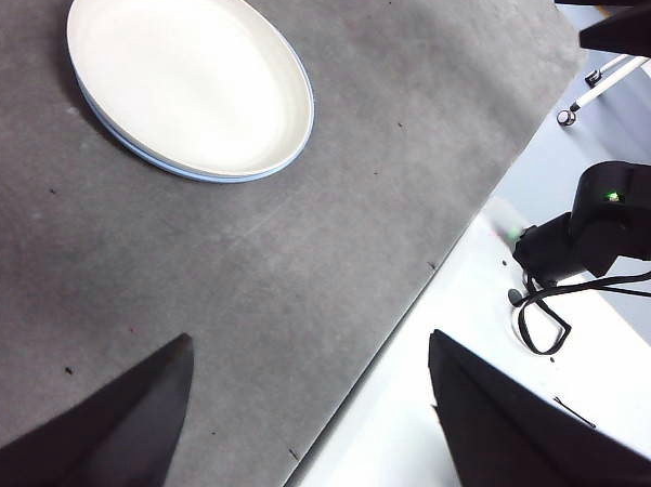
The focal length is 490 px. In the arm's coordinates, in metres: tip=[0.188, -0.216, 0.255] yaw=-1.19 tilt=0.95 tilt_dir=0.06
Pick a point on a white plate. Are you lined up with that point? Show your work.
White plate: pixel (184, 70)
Spot straight below the gripper: (164, 448)
Gap right in the picture ≈ -0.030 m, after correcting for the viewing angle (in raw pixels, the point is right of the landing spot)
Gap up in the picture ≈ 0.294 m
Picture right, in the arm's axes = (cos(yaw), sin(yaw)) = (cos(-1.19), sin(-1.19)) = (0.372, -0.928)
Picture up, in the arm's axes = (-sin(yaw), cos(yaw)) = (0.928, 0.372)
Move = gap right × picture right + gap up × picture up = -0.030 × (0.372, -0.928) + 0.294 × (0.928, 0.372) = (0.262, 0.137) m
New position = tip + move = (0.188, -0.216) + (0.262, 0.137) = (0.450, -0.079) m
Distance to move = √(0.262² + 0.137²) = 0.296 m
Lined up (within 0.02 m)? 0.296 ≥ 0.02, so no
